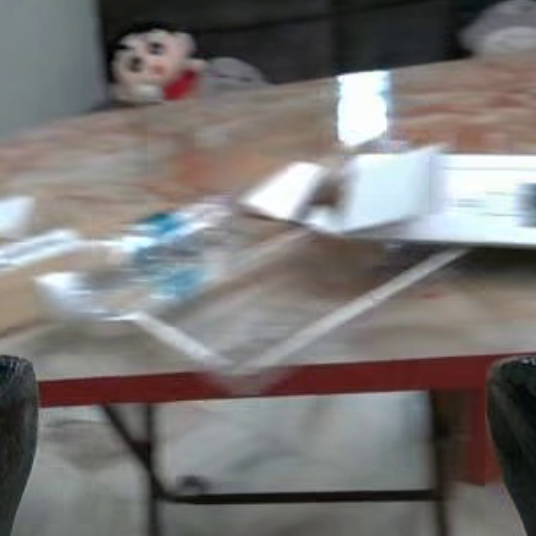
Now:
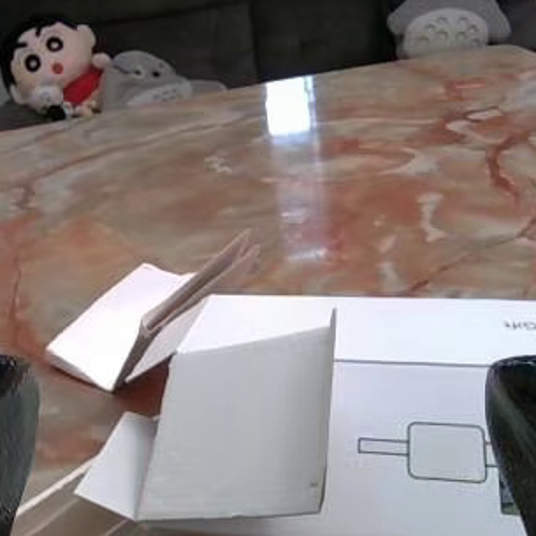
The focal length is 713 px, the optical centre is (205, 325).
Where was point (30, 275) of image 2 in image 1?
[209, 177]
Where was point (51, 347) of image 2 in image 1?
[242, 201]
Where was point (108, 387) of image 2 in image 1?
[284, 217]
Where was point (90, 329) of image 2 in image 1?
[267, 192]
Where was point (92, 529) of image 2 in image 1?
[296, 264]
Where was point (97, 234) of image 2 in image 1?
[250, 157]
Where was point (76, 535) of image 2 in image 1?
[288, 266]
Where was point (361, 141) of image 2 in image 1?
[442, 106]
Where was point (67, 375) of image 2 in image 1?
[254, 215]
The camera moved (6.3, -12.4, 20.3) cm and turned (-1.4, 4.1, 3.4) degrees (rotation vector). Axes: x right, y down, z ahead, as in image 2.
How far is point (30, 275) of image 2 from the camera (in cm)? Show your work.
Match in image 1: (209, 177)
Lens distortion: small
Without the rotation = (209, 177) rotated by (1.4, -4.1, -3.4) degrees = (148, 160)
Shift in x = 148 - 30 = 118 px
Pixels from centre = 148 - 205 = -57 px
Depth = (focal length * move right - pixels from centre * move ahead) / shift = (713 * 6.3 - (-57) * 20.3) / 118 = (4491.9 - (-1157.1)) / 118 = 5649 / 118 = 47.9 cm
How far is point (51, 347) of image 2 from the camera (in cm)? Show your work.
Match in image 1: (242, 201)
Lens distortion: small
Without the rotation = (242, 201) rotated by (1.4, -4.1, -3.4) degrees = (183, 183)
Shift in y = 183 - 347 = -164 px
Pixels from centre = 183 - 325 = -142 px
Depth = (focal length * move down - pixels from centre * move ahead) / shift = (713 * (-12.4) - (-142) * 20.3) / (-164) = (-8841.2 - (-2882.6)) / (-164) = -5958.6 / (-164) = 36.3 cm
